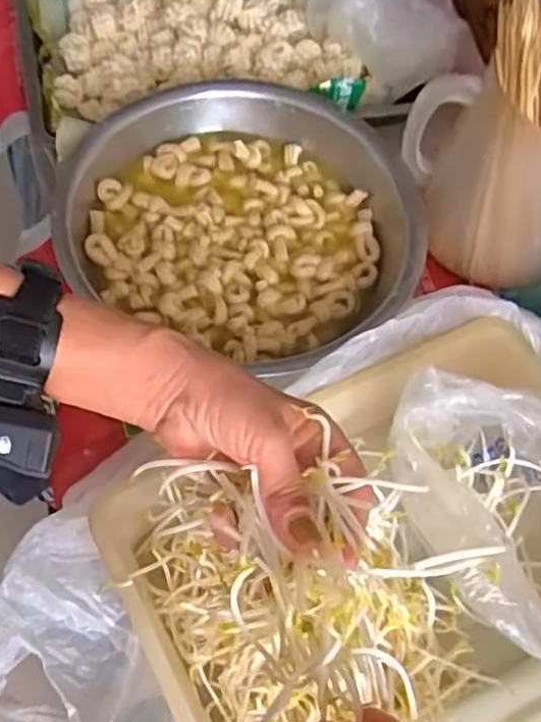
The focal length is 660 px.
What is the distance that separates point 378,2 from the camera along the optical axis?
72.7 cm

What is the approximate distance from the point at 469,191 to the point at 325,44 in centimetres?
26.5

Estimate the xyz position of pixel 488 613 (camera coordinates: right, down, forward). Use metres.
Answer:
(0.145, 0.173, 0.459)

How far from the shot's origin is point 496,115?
0.591 meters

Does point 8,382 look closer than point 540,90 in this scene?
Yes

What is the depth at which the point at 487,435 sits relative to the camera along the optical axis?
566mm

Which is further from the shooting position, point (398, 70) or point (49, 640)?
point (398, 70)

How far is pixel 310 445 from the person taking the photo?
35.6 cm

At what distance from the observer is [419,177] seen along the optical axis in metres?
0.678

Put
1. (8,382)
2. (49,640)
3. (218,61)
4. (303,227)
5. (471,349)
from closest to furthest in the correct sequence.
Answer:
(8,382) → (49,640) → (471,349) → (303,227) → (218,61)

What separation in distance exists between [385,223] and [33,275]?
419 millimetres

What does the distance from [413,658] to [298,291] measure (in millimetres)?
314

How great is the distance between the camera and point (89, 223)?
61.7 centimetres

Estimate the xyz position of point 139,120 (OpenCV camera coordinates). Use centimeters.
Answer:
(-13.2, -23.1, 65.2)

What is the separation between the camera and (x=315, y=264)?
0.621 m

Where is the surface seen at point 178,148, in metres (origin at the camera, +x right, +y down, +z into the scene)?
(-0.095, -0.206, 0.664)

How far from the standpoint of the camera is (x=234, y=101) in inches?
26.64

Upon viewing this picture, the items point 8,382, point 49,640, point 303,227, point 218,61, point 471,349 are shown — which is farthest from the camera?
point 218,61

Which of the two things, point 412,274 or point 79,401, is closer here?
point 79,401

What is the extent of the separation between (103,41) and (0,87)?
12.8 centimetres

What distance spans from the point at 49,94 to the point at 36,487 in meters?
0.416

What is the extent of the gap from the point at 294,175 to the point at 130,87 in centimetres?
20.3

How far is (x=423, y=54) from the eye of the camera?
739mm
